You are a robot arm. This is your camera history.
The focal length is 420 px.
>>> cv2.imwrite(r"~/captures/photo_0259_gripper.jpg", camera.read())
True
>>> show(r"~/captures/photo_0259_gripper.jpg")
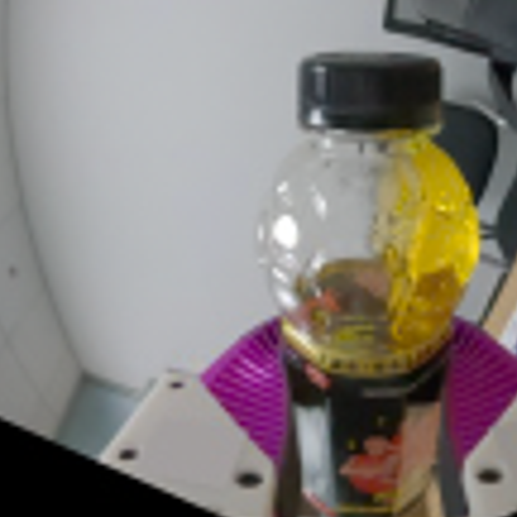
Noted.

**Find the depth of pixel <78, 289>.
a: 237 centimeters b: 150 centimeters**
a: 237 centimeters

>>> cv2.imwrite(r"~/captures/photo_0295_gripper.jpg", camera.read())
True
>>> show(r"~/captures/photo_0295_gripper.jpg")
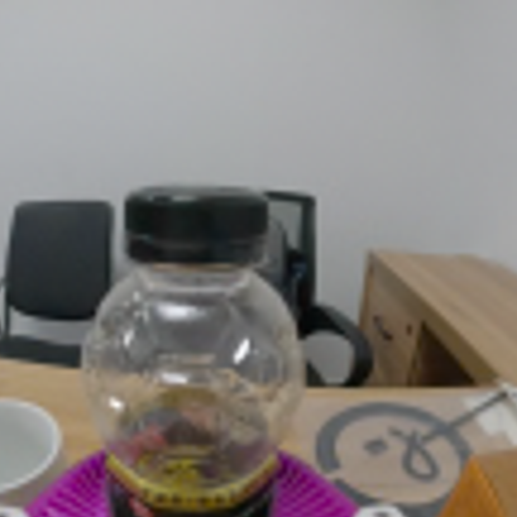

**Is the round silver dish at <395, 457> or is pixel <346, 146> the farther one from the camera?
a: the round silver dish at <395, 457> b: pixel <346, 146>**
b: pixel <346, 146>

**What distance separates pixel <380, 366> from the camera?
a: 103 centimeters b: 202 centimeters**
a: 103 centimeters

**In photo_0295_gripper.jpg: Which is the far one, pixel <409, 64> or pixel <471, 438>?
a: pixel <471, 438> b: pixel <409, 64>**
b: pixel <409, 64>

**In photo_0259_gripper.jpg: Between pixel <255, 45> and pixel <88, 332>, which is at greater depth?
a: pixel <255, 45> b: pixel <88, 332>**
b: pixel <88, 332>

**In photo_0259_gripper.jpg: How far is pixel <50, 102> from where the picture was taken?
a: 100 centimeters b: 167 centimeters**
b: 167 centimeters

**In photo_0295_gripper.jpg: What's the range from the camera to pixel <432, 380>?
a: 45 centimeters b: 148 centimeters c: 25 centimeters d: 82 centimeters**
d: 82 centimeters

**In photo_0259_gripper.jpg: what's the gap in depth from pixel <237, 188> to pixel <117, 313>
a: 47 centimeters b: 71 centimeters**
b: 71 centimeters

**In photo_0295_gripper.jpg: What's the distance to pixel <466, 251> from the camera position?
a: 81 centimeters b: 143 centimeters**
b: 143 centimeters

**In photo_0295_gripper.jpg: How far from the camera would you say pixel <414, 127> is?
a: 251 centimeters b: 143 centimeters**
b: 143 centimeters

